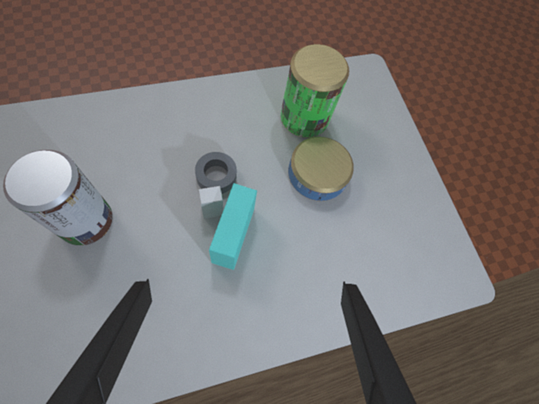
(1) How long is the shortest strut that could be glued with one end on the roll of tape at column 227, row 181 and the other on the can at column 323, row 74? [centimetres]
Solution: 9.9
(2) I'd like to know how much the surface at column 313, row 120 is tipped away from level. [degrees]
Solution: 90
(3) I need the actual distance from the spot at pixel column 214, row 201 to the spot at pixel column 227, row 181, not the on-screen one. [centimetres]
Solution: 5.5
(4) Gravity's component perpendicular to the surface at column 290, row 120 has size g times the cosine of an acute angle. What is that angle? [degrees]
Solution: 90
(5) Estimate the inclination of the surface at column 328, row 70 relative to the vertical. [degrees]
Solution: 90
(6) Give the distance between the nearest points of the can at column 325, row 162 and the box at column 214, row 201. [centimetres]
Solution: 9.8
